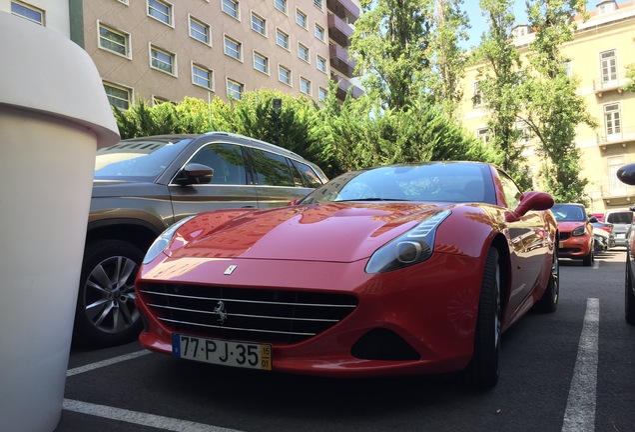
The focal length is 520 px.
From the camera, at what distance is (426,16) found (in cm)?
1988

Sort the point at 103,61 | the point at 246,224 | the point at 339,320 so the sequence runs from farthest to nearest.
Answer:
the point at 103,61 → the point at 246,224 → the point at 339,320

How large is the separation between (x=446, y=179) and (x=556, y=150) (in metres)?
24.9

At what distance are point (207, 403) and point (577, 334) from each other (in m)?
2.90

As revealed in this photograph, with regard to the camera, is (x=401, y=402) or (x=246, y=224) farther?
(x=246, y=224)

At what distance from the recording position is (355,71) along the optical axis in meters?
21.3

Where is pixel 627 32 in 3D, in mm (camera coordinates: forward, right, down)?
(36312, 21840, -12907)

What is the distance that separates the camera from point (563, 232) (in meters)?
11.3

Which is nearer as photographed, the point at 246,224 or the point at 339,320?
the point at 339,320

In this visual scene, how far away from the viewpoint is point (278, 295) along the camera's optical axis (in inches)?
88.8

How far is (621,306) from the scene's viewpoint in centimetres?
516

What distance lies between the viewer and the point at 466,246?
8.13 feet

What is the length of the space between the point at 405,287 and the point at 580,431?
913 mm

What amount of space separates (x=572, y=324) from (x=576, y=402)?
6.71 feet

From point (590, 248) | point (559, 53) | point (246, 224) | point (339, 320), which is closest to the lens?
point (339, 320)

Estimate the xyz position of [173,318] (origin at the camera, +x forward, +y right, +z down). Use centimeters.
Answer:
(251, -70, 50)

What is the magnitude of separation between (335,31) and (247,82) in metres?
15.9

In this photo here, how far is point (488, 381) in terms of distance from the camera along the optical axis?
253 centimetres

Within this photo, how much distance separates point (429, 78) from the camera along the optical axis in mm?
19672

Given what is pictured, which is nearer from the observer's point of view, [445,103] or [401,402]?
[401,402]

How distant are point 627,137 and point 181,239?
134 ft

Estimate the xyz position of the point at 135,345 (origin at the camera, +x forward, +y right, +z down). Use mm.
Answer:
(3602, -1273, 903)

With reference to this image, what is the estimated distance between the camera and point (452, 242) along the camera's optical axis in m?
2.44
